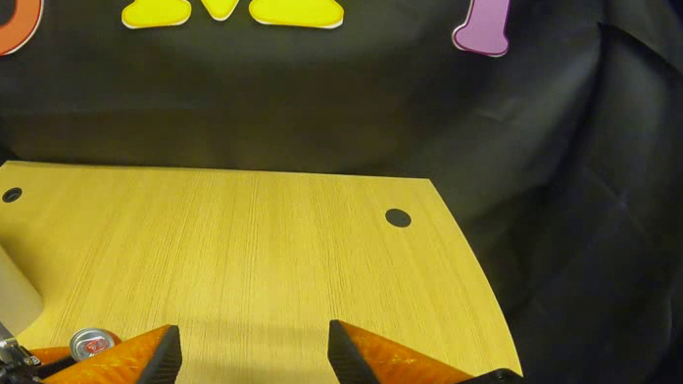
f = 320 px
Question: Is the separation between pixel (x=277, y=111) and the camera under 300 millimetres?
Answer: nope

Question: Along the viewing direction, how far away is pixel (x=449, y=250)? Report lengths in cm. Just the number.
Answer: 59

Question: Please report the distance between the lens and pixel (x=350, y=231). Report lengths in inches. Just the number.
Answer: 23

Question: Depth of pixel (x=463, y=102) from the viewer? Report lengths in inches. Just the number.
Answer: 24

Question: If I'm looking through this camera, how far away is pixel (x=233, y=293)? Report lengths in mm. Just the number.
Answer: 411

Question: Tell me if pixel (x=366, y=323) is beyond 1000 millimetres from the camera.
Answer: nope

